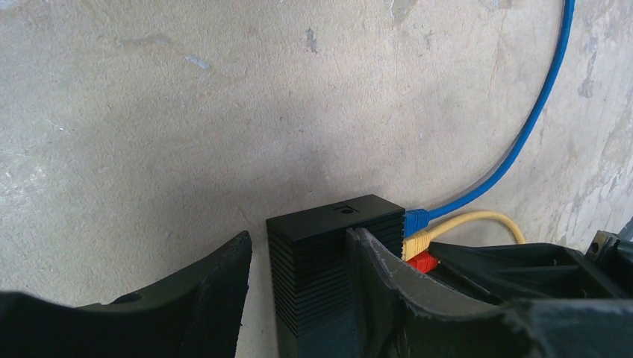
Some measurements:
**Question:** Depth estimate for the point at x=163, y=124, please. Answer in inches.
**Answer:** Somewhere near 4.9 inches.

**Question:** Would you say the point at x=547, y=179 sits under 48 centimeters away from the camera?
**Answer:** Yes.

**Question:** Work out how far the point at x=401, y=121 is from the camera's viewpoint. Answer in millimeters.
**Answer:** 189 millimeters or so.

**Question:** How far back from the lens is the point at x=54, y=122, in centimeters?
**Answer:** 10.7 centimeters.

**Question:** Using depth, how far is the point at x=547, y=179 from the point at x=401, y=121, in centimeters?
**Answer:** Just about 20.2 centimeters.

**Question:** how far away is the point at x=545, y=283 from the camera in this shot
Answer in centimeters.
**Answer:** Close to 18.0 centimeters.

